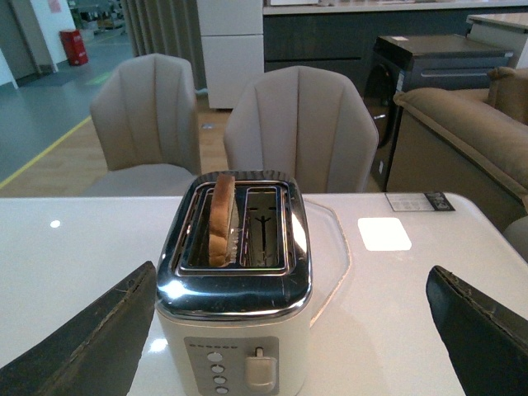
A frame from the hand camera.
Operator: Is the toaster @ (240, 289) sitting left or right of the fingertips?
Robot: The toaster @ (240, 289)? left.
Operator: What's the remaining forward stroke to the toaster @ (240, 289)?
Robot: Looks like 5.4in.
